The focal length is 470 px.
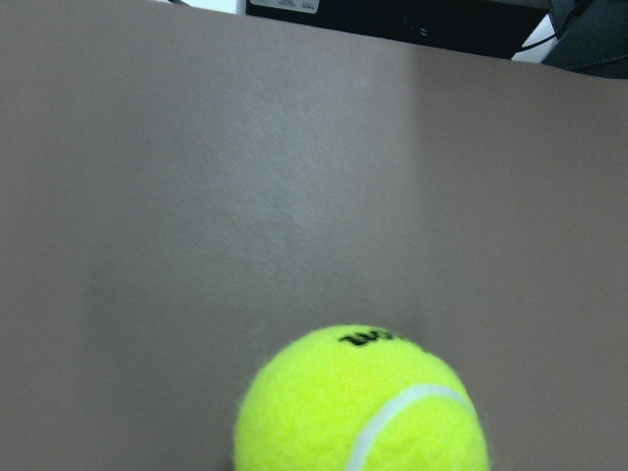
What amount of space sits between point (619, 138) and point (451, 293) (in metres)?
0.153

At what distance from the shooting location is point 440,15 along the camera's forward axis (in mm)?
354

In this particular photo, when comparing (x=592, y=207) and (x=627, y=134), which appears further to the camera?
(x=627, y=134)

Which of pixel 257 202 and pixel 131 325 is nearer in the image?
pixel 131 325

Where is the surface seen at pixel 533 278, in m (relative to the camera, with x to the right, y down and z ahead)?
(0.111, 0.021, 0.236)

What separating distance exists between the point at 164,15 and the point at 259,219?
0.125 m

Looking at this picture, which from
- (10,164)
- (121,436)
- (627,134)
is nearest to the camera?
(121,436)

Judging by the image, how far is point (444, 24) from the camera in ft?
1.184

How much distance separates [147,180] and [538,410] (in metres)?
0.208

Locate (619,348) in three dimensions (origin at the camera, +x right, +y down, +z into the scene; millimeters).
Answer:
(151, 56, 231)

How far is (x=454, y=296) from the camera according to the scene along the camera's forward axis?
22.5cm

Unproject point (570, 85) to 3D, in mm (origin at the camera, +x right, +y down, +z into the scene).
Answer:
(156, -91, 284)

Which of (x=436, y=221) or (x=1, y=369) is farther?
(x=436, y=221)

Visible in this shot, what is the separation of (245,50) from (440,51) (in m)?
0.114

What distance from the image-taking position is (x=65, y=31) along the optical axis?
23.4 cm

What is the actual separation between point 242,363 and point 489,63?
0.222 m

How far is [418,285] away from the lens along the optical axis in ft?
0.734

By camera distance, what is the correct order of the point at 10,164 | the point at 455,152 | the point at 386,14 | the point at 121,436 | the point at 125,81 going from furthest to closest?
1. the point at 386,14
2. the point at 455,152
3. the point at 125,81
4. the point at 10,164
5. the point at 121,436

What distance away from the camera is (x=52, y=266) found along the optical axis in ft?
0.647

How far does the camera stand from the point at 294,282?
0.700ft

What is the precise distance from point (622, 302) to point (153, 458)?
0.770 feet

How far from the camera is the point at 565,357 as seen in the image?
224mm

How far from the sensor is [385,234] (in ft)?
0.753
